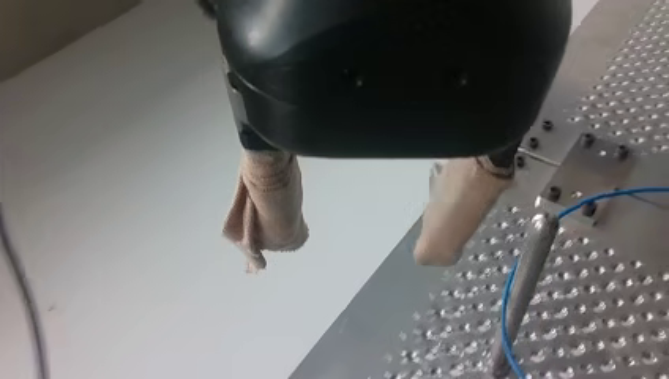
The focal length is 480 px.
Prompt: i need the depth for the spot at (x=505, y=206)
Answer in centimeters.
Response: 42.0 centimeters

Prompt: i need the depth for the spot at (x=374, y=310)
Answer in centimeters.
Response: 36.6 centimeters

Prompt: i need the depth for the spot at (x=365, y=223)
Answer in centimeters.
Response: 44.7 centimeters

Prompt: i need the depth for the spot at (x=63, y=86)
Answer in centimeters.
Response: 66.1 centimeters

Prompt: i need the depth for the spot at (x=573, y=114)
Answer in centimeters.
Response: 48.7 centimeters

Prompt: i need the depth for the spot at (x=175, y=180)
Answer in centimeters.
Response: 51.0 centimeters

